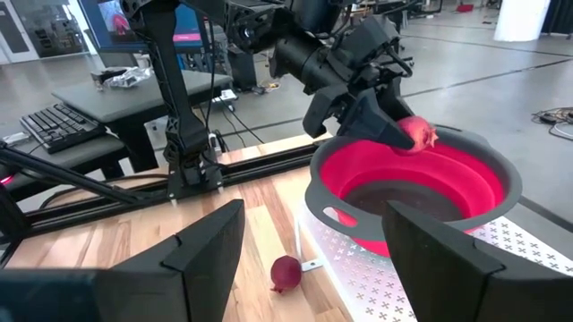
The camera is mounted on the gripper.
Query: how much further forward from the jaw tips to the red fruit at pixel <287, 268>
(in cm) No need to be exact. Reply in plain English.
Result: Only counting the approach direction, the red fruit at pixel <287, 268> is forward of the fingertip plane by 25 cm.
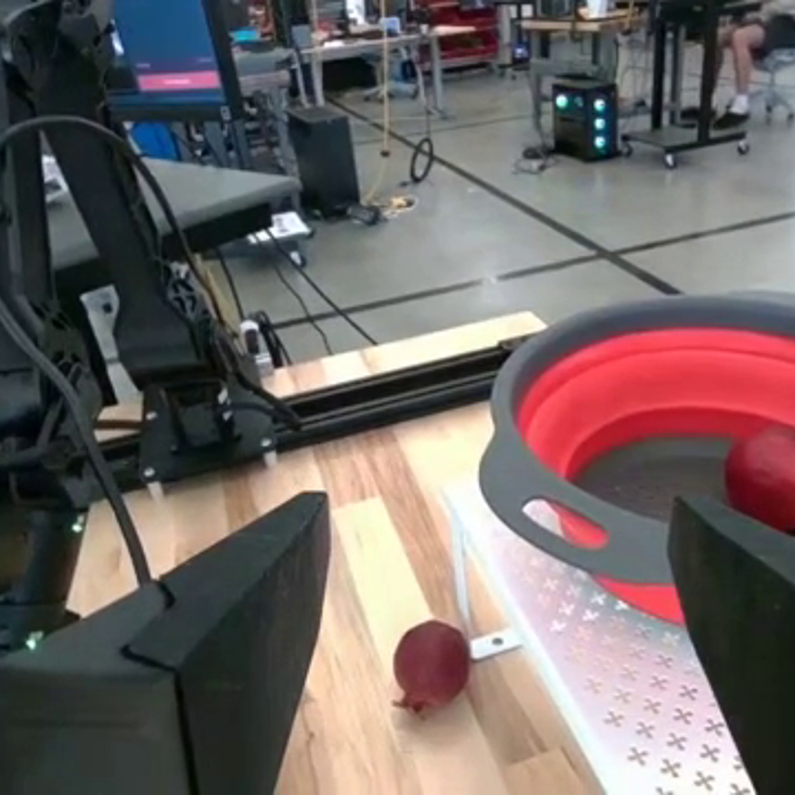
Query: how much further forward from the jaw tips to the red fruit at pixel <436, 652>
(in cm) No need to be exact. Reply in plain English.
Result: Only counting the approach direction, the red fruit at pixel <436, 652> is forward of the fingertip plane by 25 cm.
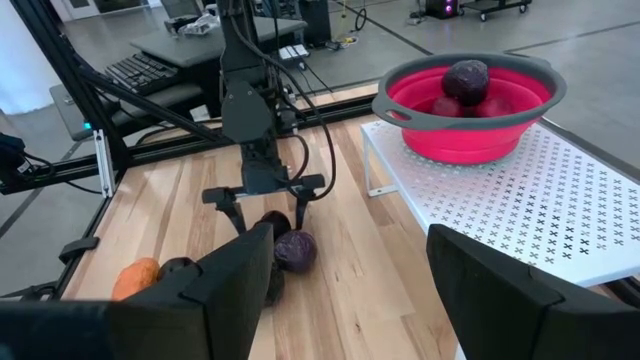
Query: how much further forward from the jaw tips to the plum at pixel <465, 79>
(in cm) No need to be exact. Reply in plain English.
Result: Only counting the approach direction, the plum at pixel <465, 79> is forward of the fingertip plane by 33 cm.
